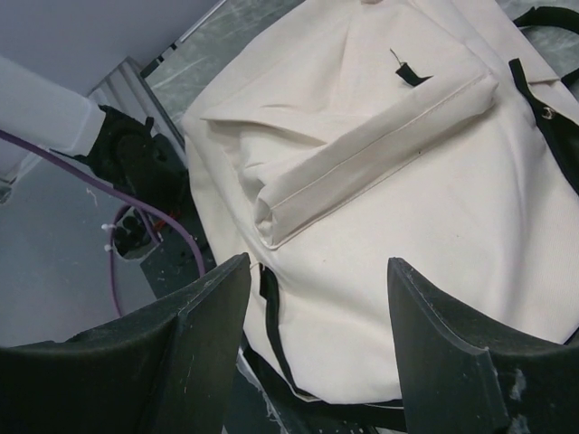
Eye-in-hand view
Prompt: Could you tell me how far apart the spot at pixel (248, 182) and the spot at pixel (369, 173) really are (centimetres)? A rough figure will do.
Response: 12cm

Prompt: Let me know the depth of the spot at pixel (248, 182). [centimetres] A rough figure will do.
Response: 37cm

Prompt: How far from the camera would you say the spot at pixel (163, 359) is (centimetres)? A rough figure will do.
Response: 8cm

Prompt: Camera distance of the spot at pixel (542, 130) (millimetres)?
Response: 277mm

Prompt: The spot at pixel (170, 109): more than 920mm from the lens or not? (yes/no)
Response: no

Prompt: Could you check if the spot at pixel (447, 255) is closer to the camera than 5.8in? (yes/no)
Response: no

